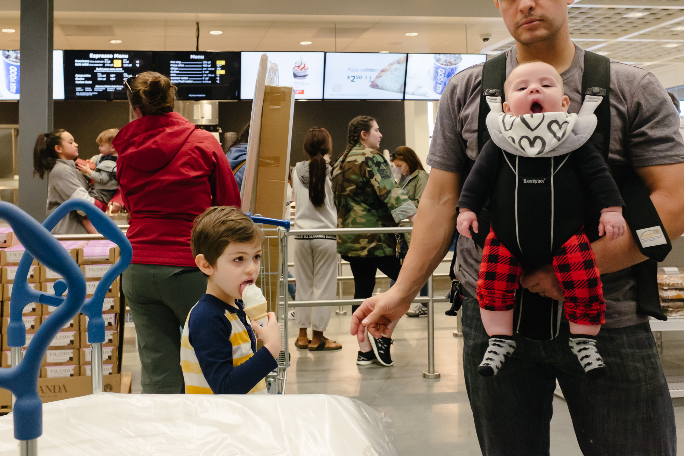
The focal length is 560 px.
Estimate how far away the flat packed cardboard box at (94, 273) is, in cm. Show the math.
Edges: (80, 266), (112, 265)
Physical size: about 18.2 cm
Size in the image = sqrt((112 - 80)^2 + (266 - 265)^2) = 32 px
Depth = focal length * physical size / size in the image = 560 * 18.2 / 32 = 318.5 cm
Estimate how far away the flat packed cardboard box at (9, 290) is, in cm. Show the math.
Edges: (3, 290), (39, 289)
Physical size: about 20.4 cm
Size in the image = sqrt((39 - 3)^2 + (290 - 289)^2) = 36 px
Depth = focal length * physical size / size in the image = 560 * 20.4 / 36 = 317.3 cm
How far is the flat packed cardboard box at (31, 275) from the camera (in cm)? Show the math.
Edges: (1, 274), (39, 274)
Physical size: about 21.4 cm
Size in the image = 39 - 1 = 38 px
Depth = focal length * physical size / size in the image = 560 * 21.4 / 38 = 315.4 cm
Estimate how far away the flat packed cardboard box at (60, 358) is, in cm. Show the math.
Edges: (43, 357), (79, 357)
Physical size: about 20.2 cm
Size in the image = 79 - 43 = 36 px
Depth = focal length * physical size / size in the image = 560 * 20.2 / 36 = 314.2 cm
